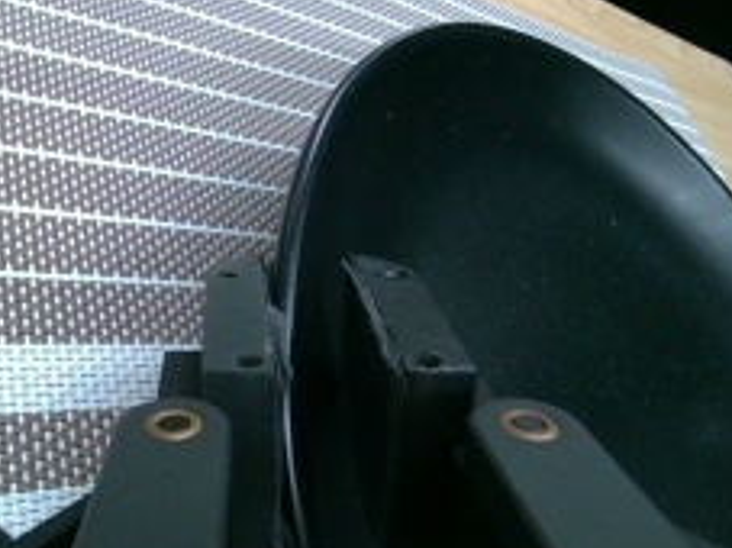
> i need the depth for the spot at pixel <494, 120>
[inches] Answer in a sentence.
I'd estimate 7.8 in.
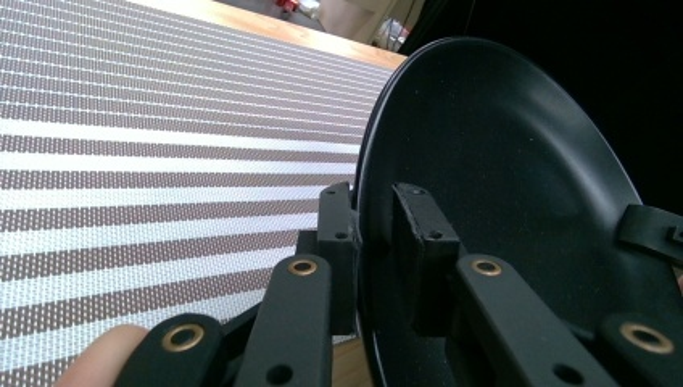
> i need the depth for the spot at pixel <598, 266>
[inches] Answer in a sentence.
I'd estimate 7.5 in.
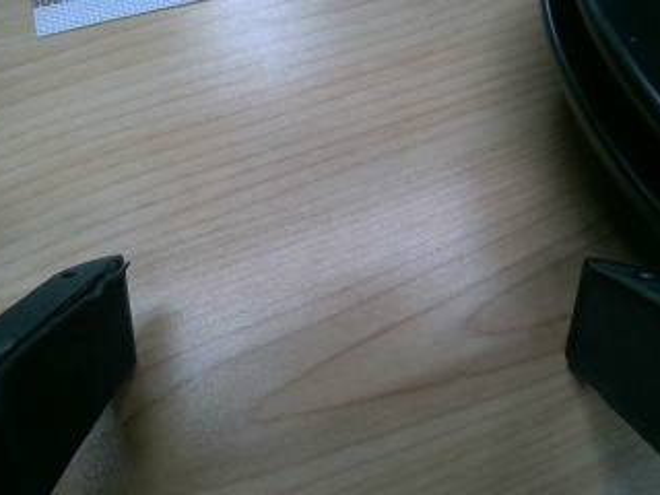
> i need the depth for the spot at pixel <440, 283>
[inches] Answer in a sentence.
I'd estimate 4.1 in.
